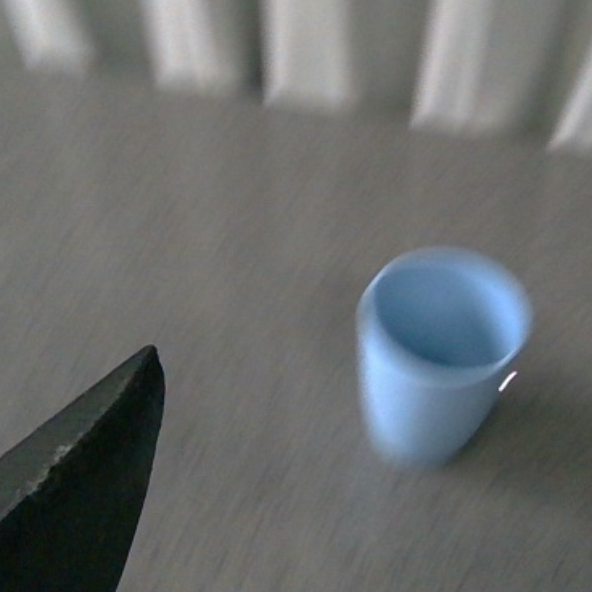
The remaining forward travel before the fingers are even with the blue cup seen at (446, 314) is 212 millimetres.
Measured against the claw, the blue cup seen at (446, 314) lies right.
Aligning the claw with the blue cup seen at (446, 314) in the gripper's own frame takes 38 millimetres to the right and 149 millimetres down.
